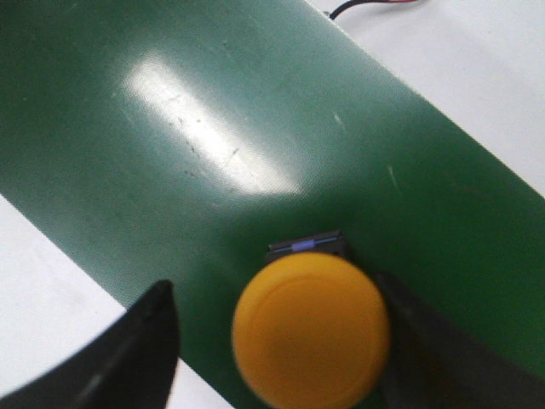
Operator: Tell me how far into the scene the yellow button located at (312,328) sits, measured from the camera. Give it in cm. Tell me briefly.
Robot: Close to 9.7 centimeters.
Operator: Tell me how far it is between the yellow button located at (312,328) and the point at (207,269). Give it in cm. Tell me briefly.
Robot: Roughly 8.7 centimeters.
Operator: What's the depth to the point at (473,377) (cm)? Tell me briefly.
Robot: 6.7 centimeters or so.
Operator: which one closer to camera, the point at (378,190) or the point at (415,378)? Tell me briefly.
Robot: The point at (415,378), by the look of it.
Operator: The point at (59,65) and the point at (415,378): distance (cm)? Tell me briefly.
Robot: Roughly 18.2 centimeters.
